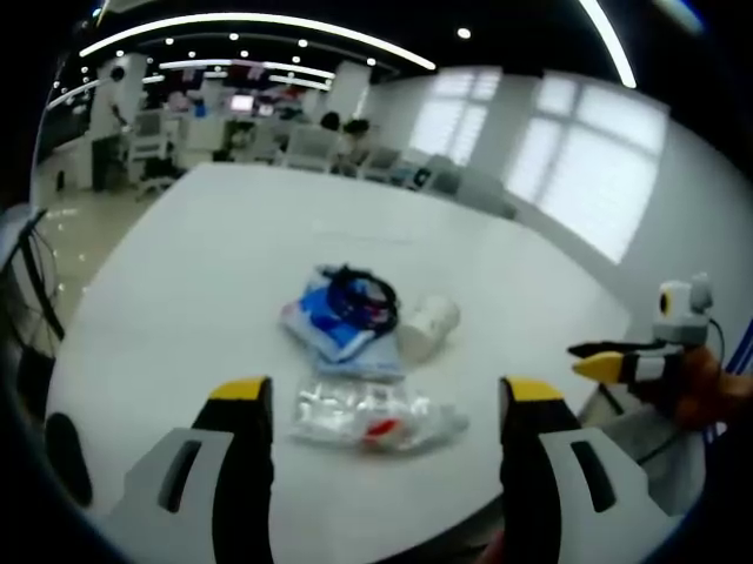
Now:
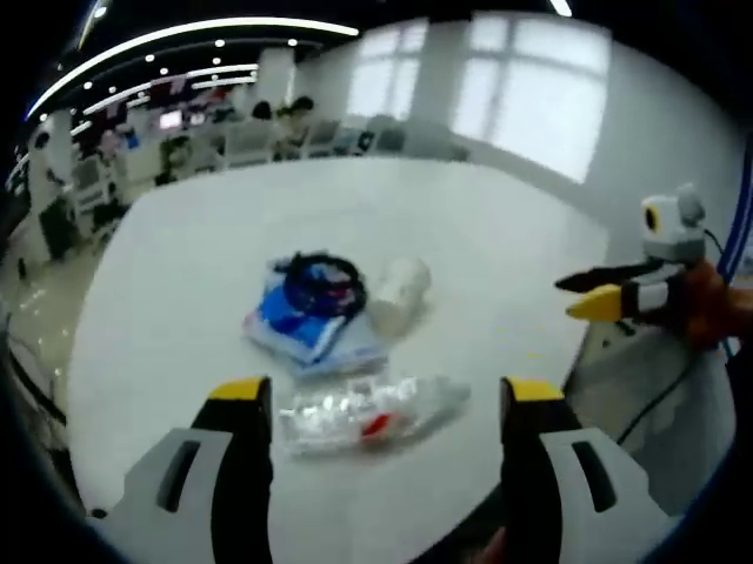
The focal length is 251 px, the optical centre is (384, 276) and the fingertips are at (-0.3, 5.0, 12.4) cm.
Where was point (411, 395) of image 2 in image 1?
[421, 414]
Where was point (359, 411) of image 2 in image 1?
[373, 411]
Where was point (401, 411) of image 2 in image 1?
[408, 422]
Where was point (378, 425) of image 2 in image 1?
[384, 429]
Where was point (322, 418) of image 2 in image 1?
[338, 409]
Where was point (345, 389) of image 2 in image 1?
[364, 390]
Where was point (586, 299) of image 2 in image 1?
[591, 360]
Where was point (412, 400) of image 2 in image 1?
[420, 418]
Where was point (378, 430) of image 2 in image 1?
[382, 433]
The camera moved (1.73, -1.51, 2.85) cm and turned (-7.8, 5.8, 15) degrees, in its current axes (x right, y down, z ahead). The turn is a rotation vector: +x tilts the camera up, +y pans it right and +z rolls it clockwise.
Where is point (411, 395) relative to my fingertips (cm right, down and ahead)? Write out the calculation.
In image 1: (421, 414)
Lens distortion: too large to triangulate
Depth ≈ 19.0 cm
Right of the camera ≈ 2.2 cm
Down from the camera ≈ 9.8 cm
From the fingertips = (right, down, depth) - fingertips = (2.2, 9.8, 19.0) - (-0.3, 5.0, 12.4) = (2.5, 4.8, 6.6) cm
Between the fingers? no
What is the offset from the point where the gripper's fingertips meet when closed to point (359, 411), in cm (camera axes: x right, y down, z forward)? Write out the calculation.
In image 1: (373, 411)
Lens distortion: noticeable, but triangulation still works here
With the camera's turn undone = (373, 411) rotated by (7.8, -5.8, -15) degrees = (378, 372)
Parallax in y = 372 - 411 = -39 px
Pixels from centre = 372 - 276 = 96 px
Depth = (focal length × move down - pixels from centre × move ahead) / parallax = (251 × (-1.51) - 96 × 2.85) / (-39) = (-379.01 - 273.6) / (-39) = -652.61 / (-39) = 16.7 cm
Right of the camera ≈ -1.8 cm
Down from the camera ≈ 10.1 cm
From the fingertips = (right, down, depth) - fingertips = (-1.8, 10.1, 16.7) - (-0.3, 5.0, 12.4) = (-1.5, 5.1, 4.3) cm
Between the fingers? no
